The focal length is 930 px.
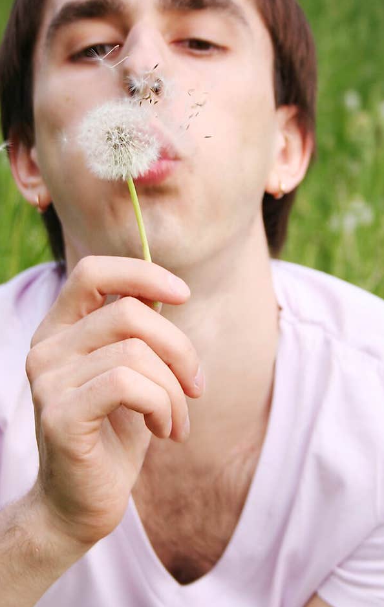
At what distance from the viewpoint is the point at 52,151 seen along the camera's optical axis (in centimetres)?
180

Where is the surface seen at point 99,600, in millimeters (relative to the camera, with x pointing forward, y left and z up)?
(1936, 194, -621)

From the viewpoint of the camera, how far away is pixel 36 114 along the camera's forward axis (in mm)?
1890

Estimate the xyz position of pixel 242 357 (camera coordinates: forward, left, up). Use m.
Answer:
(1.97, -0.11, -0.11)

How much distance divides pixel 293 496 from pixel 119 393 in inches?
31.3

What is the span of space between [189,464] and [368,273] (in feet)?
4.21

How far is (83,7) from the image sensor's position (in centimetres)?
184

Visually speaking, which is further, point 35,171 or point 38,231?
point 38,231

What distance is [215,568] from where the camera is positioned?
189 centimetres

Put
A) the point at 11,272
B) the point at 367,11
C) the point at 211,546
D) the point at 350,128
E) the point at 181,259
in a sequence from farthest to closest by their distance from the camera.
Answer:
the point at 367,11, the point at 350,128, the point at 11,272, the point at 211,546, the point at 181,259

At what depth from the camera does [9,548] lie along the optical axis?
4.55 ft

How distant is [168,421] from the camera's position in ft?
4.22

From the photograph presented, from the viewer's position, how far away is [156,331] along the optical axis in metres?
1.28

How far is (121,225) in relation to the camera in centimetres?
165

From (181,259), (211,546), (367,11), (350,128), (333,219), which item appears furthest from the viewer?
(367,11)

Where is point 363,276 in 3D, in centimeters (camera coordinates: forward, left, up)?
(307, -56, 9)

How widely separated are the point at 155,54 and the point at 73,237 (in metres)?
0.38

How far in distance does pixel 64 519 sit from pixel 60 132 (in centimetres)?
78

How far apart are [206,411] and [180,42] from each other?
76 cm

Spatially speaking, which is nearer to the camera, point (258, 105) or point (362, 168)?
point (258, 105)

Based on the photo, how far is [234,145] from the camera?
1.77 metres

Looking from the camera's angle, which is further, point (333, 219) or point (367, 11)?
point (367, 11)

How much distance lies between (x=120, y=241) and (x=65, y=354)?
409mm
